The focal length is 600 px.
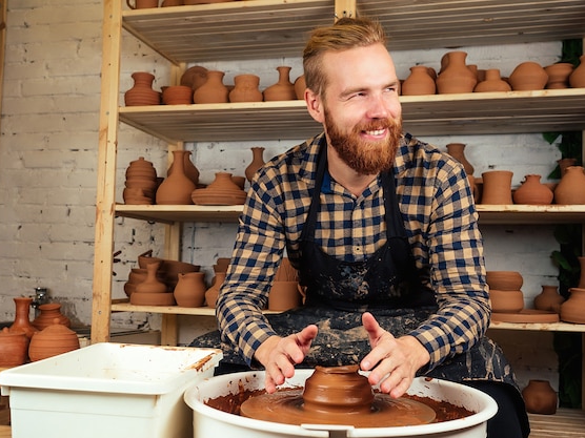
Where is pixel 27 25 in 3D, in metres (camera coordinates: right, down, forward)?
(-1.92, -1.41, 4.31)

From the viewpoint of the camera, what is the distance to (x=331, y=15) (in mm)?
3225

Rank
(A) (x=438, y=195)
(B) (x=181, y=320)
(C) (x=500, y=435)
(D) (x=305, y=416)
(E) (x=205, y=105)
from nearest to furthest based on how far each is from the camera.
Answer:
(D) (x=305, y=416), (C) (x=500, y=435), (A) (x=438, y=195), (E) (x=205, y=105), (B) (x=181, y=320)

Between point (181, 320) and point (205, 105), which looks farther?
point (181, 320)

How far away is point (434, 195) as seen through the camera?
77.9 inches

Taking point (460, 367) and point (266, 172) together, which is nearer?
point (460, 367)

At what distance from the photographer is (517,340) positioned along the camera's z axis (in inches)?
139

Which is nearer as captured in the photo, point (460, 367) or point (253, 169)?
point (460, 367)

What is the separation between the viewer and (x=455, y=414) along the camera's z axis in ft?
4.35

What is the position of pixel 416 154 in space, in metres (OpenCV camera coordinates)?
(0.43, -0.22, 2.09)

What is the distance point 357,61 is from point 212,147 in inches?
84.6

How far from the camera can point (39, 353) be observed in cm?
296

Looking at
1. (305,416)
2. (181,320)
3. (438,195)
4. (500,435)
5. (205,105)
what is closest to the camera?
(305,416)

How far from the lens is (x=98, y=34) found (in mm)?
4187

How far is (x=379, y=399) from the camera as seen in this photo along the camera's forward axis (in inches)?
53.7

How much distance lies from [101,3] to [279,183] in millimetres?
2753

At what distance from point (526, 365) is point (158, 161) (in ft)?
8.70

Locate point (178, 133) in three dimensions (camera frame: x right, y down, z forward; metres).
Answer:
(-0.73, -0.54, 3.80)

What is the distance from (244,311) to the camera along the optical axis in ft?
6.04

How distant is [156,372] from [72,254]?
285 cm

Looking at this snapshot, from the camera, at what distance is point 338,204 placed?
211cm

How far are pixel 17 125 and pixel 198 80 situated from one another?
165cm

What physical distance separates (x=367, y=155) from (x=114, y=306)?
1.93 m
